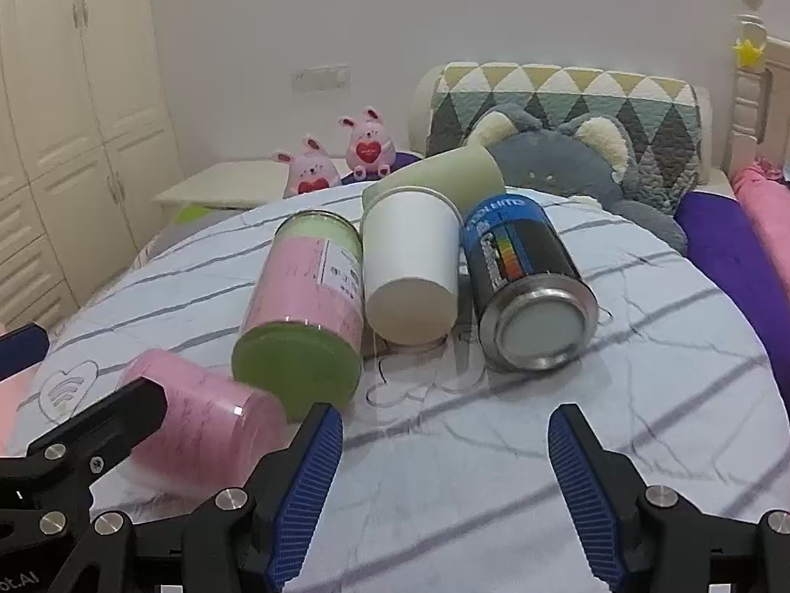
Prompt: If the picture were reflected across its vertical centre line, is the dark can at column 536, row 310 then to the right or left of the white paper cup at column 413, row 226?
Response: Left

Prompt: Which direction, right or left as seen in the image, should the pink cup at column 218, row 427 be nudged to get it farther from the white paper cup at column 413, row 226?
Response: Left

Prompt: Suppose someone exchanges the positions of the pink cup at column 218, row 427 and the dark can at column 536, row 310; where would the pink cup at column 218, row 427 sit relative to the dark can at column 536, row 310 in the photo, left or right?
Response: Right

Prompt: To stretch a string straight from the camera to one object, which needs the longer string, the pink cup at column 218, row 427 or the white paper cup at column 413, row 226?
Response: The white paper cup

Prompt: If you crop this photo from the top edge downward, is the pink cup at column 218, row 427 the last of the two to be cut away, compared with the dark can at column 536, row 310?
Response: Yes

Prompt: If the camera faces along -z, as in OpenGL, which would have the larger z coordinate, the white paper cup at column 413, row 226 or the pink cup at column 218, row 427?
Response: The pink cup

